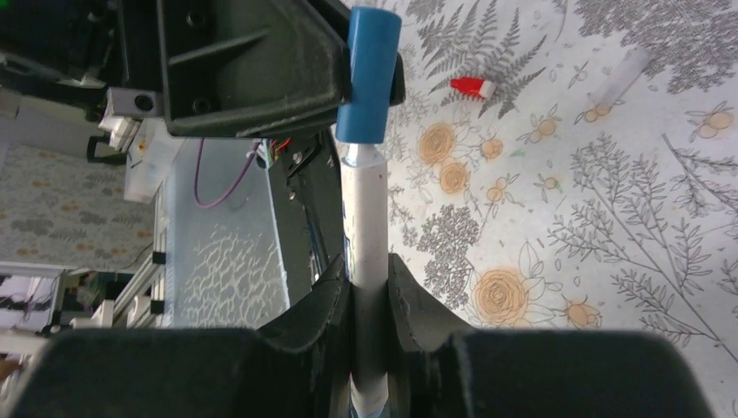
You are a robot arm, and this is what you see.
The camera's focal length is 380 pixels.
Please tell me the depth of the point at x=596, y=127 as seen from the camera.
It's 25.0 centimetres away.
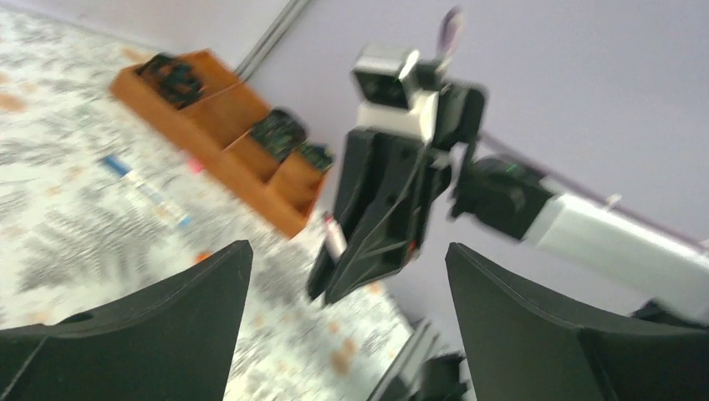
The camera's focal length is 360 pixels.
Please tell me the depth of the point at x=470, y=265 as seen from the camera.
It's 12.2 centimetres away.
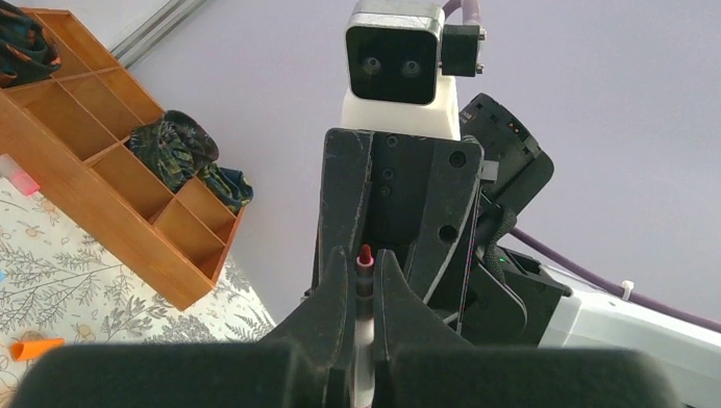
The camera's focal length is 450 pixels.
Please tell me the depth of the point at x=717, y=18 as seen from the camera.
It's 59.5 centimetres away.
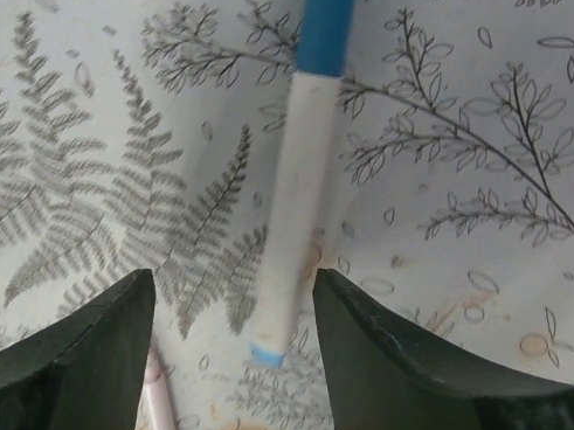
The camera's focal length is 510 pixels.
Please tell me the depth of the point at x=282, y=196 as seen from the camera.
It's 15.3 centimetres away.
